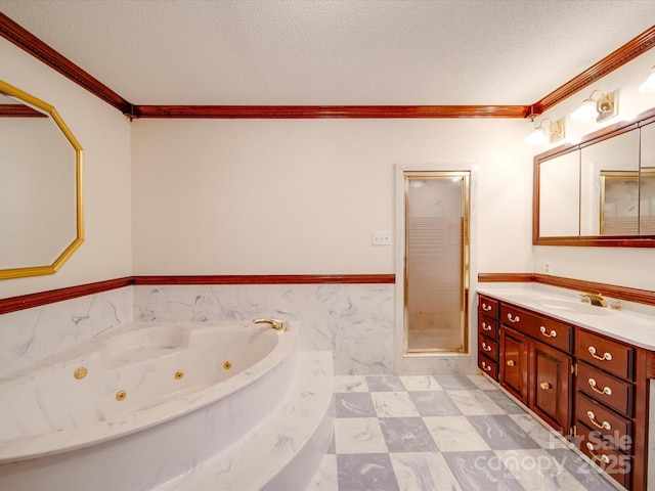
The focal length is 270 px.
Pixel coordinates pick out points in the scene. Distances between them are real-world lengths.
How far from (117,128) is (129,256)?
1122 millimetres

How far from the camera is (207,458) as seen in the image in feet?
3.67

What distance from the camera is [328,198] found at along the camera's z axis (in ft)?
8.27

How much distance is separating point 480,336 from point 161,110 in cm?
357

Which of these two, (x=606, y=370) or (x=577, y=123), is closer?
(x=606, y=370)

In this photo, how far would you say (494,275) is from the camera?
2.55 m

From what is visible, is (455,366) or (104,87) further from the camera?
(455,366)

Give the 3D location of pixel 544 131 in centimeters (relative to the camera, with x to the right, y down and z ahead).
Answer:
(194, -102, 240)

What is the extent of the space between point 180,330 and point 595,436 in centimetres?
273

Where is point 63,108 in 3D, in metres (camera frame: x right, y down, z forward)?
(-1.81, -0.94, 1.84)

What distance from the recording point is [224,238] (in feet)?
8.23

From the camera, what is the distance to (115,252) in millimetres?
2295

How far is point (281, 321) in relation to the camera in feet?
7.01

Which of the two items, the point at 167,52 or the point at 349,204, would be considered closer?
the point at 167,52

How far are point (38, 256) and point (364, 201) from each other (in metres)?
2.36

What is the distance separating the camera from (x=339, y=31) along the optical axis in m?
1.58

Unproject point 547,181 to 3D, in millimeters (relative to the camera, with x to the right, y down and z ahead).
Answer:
(1946, -567, 2381)

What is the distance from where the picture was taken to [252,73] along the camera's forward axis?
1979 millimetres

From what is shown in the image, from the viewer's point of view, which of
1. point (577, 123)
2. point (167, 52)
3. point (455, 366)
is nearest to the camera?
point (167, 52)

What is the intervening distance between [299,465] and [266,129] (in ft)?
8.12

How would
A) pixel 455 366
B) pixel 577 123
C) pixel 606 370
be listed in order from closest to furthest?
pixel 606 370 < pixel 577 123 < pixel 455 366

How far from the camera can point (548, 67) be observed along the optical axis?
1909mm

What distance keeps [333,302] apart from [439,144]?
5.89ft
